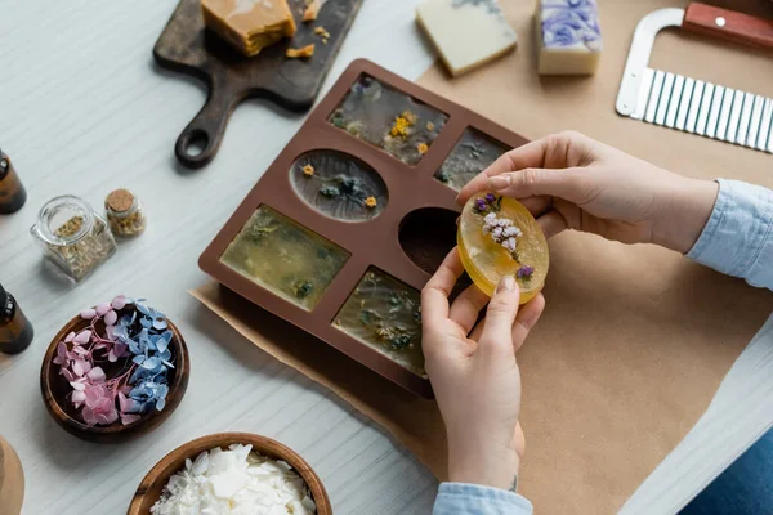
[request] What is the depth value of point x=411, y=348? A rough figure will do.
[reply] Maybe 38 inches.
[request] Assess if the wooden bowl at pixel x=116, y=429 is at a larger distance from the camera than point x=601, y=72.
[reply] No
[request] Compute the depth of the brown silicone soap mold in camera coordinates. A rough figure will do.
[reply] I'd estimate 40 inches.
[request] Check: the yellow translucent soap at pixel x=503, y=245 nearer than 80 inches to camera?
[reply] Yes
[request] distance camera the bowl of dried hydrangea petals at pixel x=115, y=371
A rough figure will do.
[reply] It's about 38 inches away.
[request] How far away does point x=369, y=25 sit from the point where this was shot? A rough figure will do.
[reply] It's roughly 45 inches from the lens.
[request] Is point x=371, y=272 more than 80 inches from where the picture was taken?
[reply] No
